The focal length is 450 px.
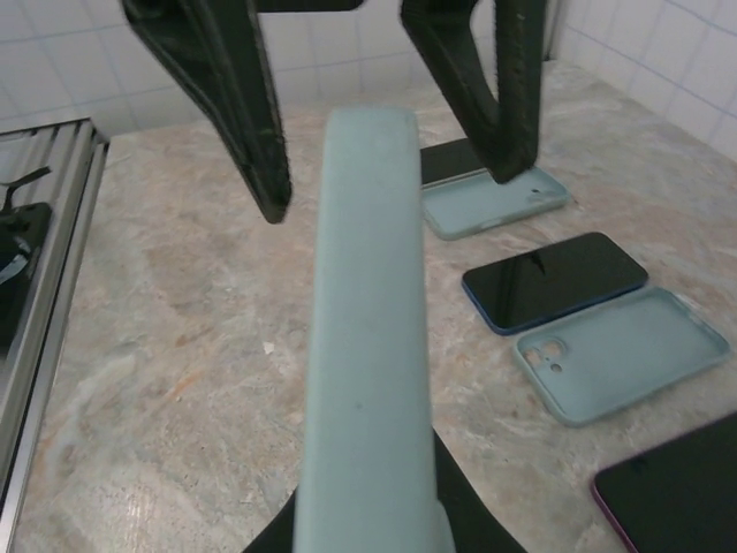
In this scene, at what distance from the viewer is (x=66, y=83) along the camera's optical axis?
1.994ft

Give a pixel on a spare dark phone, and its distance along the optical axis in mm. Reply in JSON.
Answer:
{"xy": [559, 280], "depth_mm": 378}

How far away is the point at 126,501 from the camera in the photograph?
276 millimetres

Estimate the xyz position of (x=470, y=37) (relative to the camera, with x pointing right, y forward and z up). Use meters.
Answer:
(0.030, 0.138, 0.074)

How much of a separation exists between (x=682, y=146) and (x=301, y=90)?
1.733ft

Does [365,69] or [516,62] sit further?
[365,69]

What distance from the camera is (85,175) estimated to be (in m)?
0.56

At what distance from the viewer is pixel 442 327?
1.178 ft

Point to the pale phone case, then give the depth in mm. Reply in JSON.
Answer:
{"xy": [366, 324], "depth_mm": 60}

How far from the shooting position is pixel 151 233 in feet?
1.51

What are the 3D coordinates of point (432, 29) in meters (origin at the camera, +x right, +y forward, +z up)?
(0.018, 0.135, 0.074)

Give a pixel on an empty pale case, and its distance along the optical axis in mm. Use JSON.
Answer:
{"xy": [622, 351], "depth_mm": 333}

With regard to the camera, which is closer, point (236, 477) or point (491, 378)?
point (236, 477)

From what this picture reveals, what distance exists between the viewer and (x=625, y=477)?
10.47 inches

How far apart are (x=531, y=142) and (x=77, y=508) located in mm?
327

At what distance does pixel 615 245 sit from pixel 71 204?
1.891 ft

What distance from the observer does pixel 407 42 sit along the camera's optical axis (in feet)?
2.30

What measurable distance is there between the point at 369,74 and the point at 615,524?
672mm

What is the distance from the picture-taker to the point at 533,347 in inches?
13.38

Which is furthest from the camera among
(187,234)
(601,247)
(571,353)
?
(187,234)
